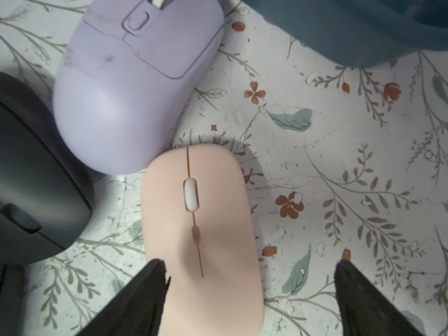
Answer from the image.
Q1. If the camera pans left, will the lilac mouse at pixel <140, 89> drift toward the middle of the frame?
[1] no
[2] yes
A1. 2

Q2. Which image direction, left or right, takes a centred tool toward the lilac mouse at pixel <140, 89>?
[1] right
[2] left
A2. 2

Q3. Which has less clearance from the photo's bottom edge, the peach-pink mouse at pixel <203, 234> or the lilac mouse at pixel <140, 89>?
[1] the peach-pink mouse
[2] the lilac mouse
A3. 1

